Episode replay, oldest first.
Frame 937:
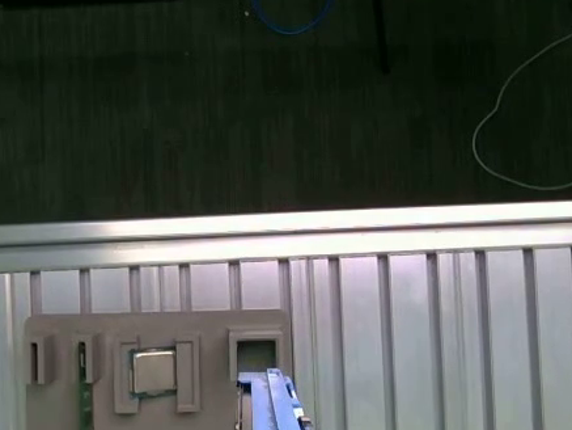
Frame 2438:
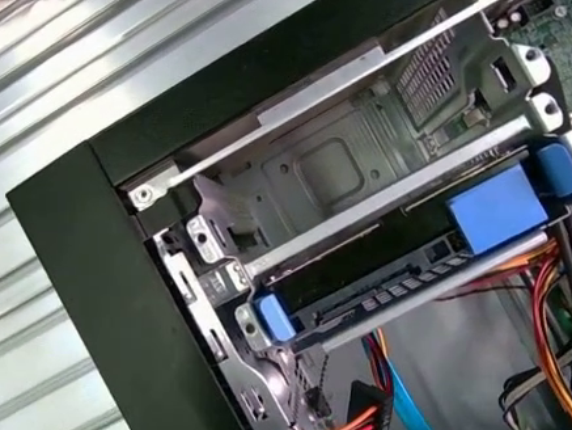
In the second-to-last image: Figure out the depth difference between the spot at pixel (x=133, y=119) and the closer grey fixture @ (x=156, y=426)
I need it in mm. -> It's 865 millimeters deeper.
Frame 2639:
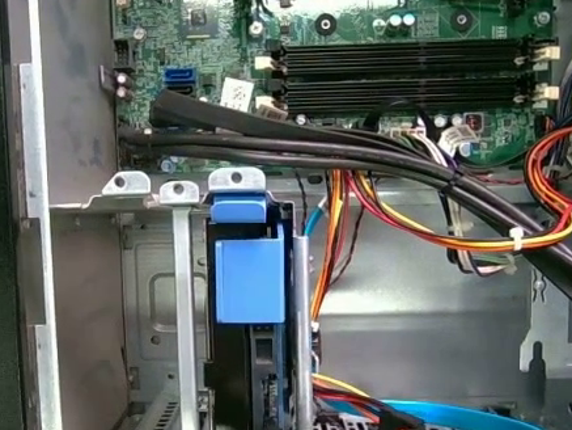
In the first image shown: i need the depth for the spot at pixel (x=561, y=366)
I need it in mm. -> It's 423 millimeters away.
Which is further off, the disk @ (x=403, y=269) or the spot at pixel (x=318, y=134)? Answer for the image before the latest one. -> The spot at pixel (x=318, y=134) sits farther back.
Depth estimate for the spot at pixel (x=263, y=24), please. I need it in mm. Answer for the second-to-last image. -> Maybe 346 millimeters.
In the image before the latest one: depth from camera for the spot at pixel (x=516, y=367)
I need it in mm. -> About 332 millimeters.
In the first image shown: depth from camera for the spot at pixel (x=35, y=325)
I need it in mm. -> Close to 381 millimeters.
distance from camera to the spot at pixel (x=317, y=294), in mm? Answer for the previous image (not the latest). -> Around 184 millimeters.
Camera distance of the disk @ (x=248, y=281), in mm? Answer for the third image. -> Around 160 millimeters.
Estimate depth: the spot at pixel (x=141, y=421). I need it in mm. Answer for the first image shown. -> About 378 millimeters from the camera.
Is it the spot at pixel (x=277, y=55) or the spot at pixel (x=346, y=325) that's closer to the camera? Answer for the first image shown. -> the spot at pixel (x=346, y=325)
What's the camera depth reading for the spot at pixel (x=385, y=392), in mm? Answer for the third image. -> Close to 321 millimeters.
